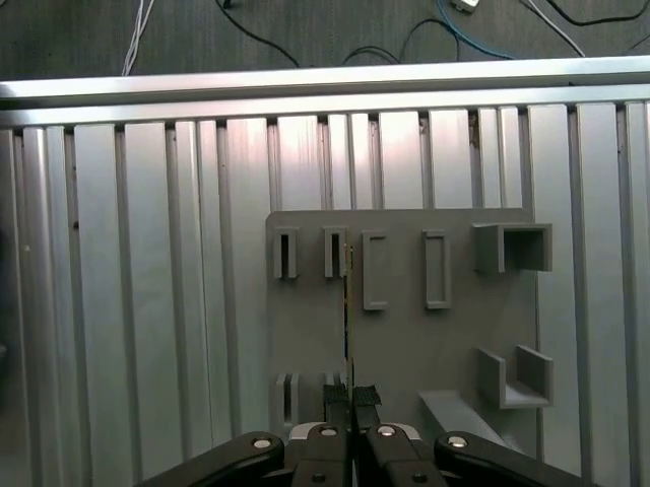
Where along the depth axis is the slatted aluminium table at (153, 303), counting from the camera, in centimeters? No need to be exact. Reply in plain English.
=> The depth of the slatted aluminium table at (153, 303) is 31 centimeters.
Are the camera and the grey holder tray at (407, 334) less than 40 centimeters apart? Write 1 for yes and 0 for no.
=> 1
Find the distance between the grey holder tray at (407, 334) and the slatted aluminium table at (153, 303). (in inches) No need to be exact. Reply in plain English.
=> The 3D distance between the grey holder tray at (407, 334) and the slatted aluminium table at (153, 303) comes to 8 inches.
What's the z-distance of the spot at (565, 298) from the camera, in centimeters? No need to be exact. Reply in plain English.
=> The camera sees the spot at (565, 298) at a depth of 32 centimeters.
